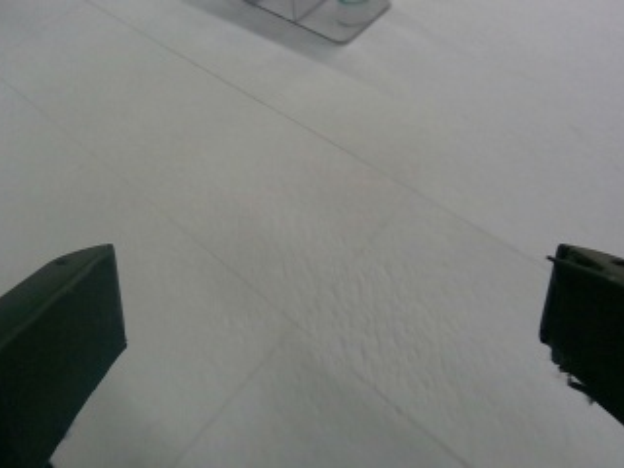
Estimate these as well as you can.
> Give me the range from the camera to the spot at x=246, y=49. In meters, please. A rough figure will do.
Maybe 0.29 m.
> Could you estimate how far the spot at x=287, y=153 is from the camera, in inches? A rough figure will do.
Approximately 9 in.
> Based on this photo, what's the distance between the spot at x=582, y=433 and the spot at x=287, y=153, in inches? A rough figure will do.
Roughly 7 in.
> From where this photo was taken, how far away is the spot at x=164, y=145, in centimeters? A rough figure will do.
25 cm from the camera.
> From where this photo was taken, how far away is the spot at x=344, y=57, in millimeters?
Estimated at 277 mm.
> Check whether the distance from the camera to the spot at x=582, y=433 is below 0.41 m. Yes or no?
yes
